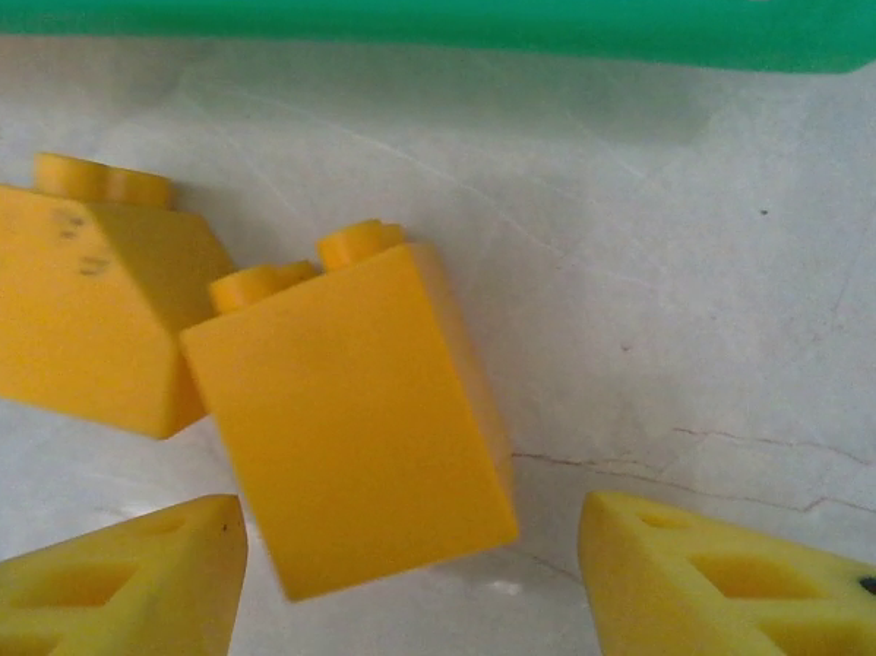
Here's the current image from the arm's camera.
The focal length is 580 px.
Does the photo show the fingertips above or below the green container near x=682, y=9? below
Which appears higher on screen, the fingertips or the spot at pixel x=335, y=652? the fingertips
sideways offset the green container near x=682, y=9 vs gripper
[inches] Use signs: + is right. +1
